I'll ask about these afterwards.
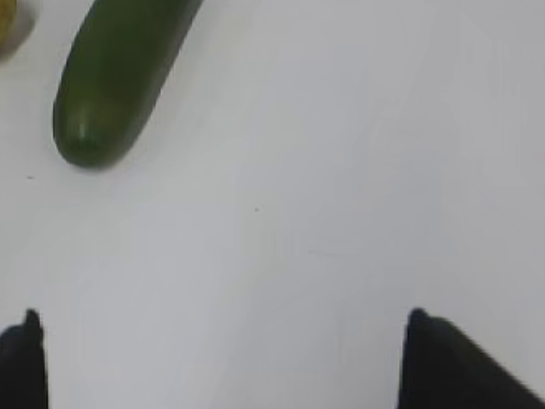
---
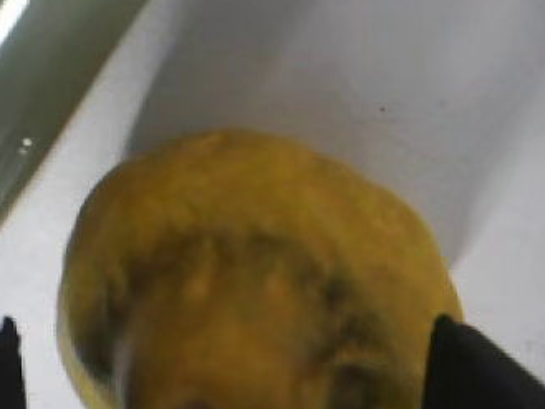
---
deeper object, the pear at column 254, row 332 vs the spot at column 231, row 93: the spot at column 231, row 93
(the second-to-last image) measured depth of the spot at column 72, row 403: 0.343 m
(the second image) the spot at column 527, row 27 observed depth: 0.161 m
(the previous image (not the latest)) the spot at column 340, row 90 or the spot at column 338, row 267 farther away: the spot at column 340, row 90
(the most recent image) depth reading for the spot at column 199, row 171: 0.134 m
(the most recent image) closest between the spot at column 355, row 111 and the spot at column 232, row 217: the spot at column 232, row 217
